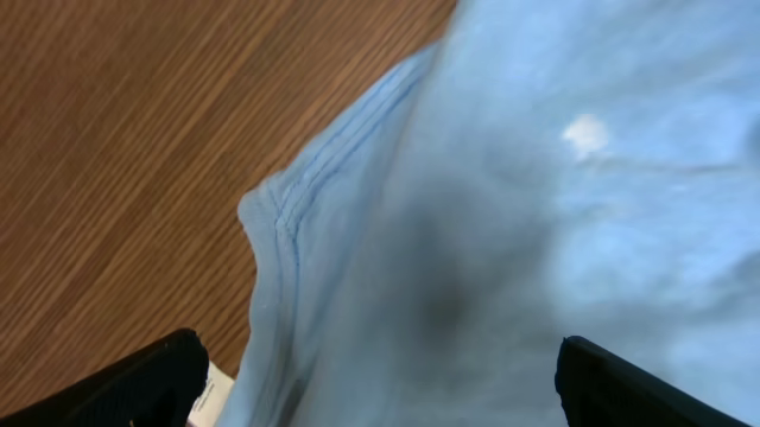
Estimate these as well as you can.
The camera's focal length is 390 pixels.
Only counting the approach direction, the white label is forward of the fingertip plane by 4.0 centimetres.
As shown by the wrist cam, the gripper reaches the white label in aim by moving down.
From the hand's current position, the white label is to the left.
